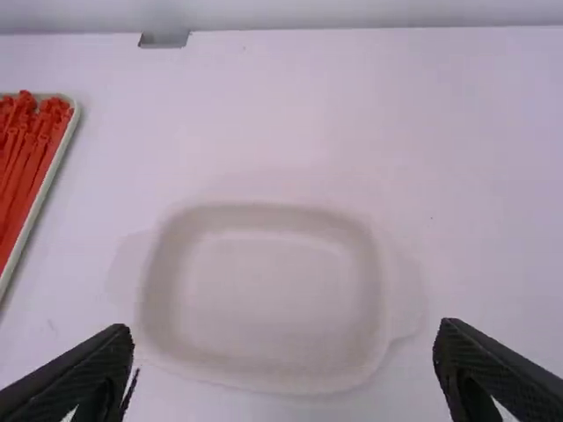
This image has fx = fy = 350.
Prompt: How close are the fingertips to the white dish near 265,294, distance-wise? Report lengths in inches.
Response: 7.9 in

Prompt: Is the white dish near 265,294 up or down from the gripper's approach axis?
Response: down

